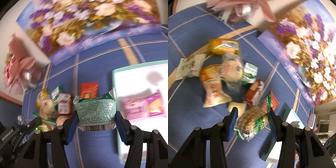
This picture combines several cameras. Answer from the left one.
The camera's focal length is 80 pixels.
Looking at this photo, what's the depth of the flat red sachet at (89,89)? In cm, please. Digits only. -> 23.7
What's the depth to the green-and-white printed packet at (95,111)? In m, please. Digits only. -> 0.108
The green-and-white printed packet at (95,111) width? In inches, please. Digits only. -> 2.2
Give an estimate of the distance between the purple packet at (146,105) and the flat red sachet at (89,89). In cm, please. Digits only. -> 16.2
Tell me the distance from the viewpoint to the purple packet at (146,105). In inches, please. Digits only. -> 5.2
